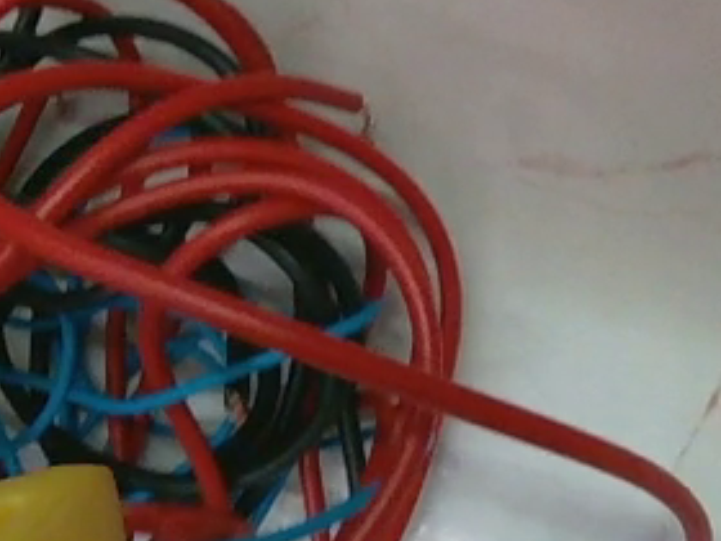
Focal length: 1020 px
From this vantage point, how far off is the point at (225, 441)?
156 mm
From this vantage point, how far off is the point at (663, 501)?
137 mm
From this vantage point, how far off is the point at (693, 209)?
140 mm
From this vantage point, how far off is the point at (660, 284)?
143 mm
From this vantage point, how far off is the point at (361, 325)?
151 mm
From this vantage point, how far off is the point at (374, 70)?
153 mm
